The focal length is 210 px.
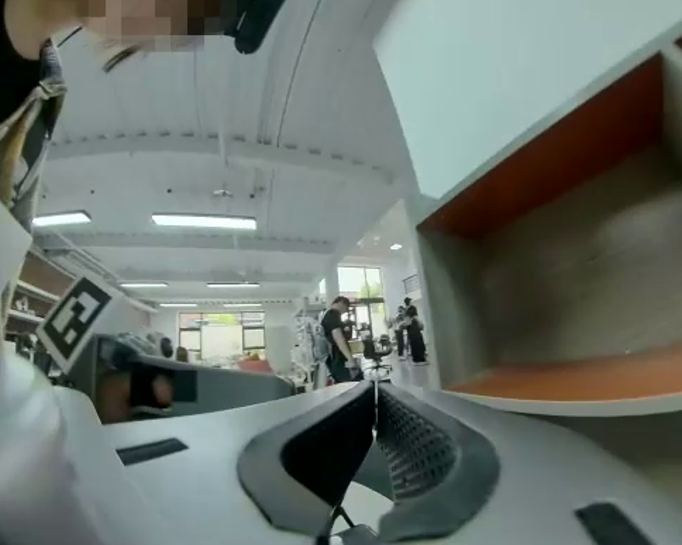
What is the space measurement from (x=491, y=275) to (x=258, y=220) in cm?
323.7

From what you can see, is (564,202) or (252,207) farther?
(252,207)

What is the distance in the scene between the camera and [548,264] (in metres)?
0.19

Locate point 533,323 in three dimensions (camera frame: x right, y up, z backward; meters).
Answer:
(0.246, -0.067, -0.203)

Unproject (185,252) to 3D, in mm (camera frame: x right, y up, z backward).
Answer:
(-2792, 352, -3469)

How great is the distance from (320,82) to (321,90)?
7.3 centimetres

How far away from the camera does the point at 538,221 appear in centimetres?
20.0

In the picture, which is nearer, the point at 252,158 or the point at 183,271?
the point at 252,158

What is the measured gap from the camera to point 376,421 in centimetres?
9.4

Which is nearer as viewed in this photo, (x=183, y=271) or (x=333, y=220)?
(x=333, y=220)

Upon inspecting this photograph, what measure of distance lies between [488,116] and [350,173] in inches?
79.58

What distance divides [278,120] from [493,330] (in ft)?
6.96

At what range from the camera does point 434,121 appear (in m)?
0.38

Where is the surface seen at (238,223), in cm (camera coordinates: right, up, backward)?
(-117.6, 55.8, -234.6)

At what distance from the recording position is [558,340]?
16.9 centimetres

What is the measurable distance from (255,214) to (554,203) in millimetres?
3181

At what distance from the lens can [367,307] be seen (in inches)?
168.83

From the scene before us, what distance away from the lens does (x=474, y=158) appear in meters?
0.29

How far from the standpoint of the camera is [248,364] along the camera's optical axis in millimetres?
3713

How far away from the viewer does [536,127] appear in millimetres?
121

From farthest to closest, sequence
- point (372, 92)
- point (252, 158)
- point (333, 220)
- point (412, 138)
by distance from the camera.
point (333, 220) > point (252, 158) > point (372, 92) > point (412, 138)

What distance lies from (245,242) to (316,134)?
89.77 inches

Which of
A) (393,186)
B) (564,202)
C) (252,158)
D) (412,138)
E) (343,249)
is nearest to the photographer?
(564,202)
